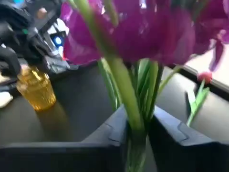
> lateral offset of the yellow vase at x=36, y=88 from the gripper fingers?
0.226 metres left, more or less.
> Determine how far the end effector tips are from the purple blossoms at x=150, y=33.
It's 0.059 metres.
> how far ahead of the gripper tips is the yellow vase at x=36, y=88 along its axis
Close to 0.248 metres.
